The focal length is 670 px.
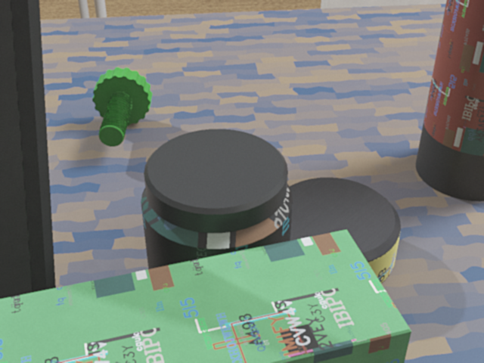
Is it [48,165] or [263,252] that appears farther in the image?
[48,165]

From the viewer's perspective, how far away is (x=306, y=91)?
619mm

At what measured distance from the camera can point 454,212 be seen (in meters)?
0.480

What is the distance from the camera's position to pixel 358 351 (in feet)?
0.857

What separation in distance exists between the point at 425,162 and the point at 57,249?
0.893 feet

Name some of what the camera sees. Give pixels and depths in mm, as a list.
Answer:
- bolt (120, 103): 538 mm

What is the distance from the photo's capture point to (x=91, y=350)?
0.837ft

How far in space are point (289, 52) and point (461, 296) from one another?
0.348 m

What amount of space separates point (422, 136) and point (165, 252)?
258mm

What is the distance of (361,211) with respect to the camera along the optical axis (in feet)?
1.397

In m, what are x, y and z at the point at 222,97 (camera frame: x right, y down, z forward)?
(-0.018, -0.077, 0.611)

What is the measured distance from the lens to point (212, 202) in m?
0.306

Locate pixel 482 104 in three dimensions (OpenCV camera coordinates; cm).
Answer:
(15.9, -5.1, 44.5)

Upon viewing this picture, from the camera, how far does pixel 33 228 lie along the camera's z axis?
34.1 cm

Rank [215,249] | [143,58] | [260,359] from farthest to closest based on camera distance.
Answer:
1. [143,58]
2. [215,249]
3. [260,359]

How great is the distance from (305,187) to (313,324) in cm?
18.8

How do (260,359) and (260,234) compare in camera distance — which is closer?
(260,359)

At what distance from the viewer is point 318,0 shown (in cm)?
276.7
